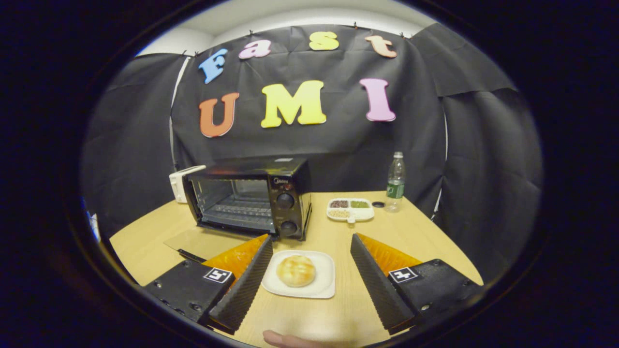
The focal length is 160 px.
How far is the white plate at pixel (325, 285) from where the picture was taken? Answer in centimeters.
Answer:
The white plate at pixel (325, 285) sits about 21.1 centimeters away.
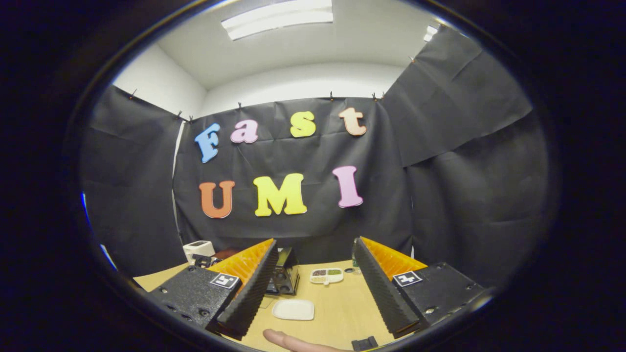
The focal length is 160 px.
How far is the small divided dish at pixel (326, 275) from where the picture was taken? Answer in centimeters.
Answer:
The small divided dish at pixel (326, 275) sits about 62.6 centimeters away.
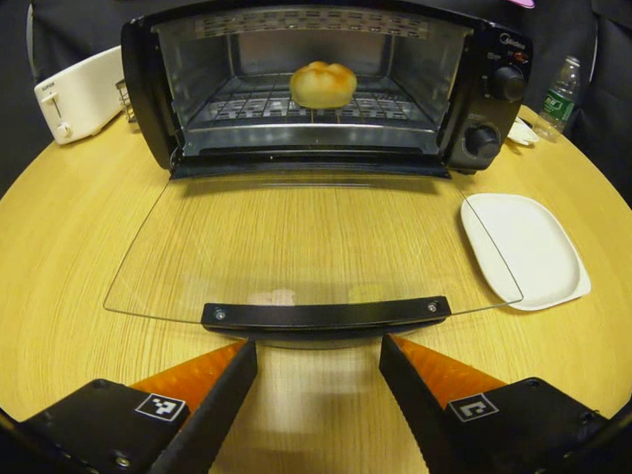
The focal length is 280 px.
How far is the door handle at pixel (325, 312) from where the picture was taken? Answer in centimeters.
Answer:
The door handle at pixel (325, 312) sits about 15.1 centimeters away.
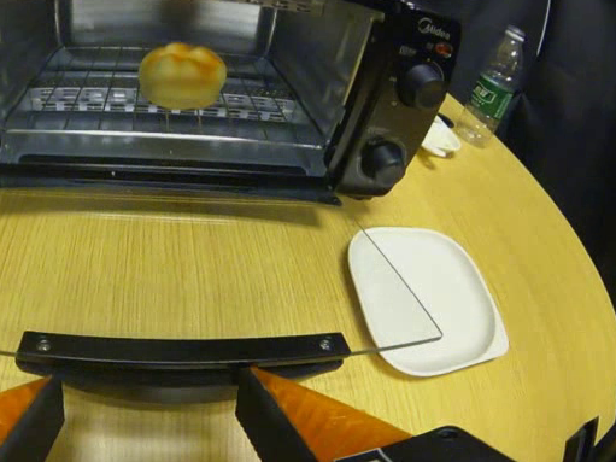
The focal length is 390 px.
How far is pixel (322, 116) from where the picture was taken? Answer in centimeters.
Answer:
Pixel (322, 116) sits about 26.5 centimeters away.
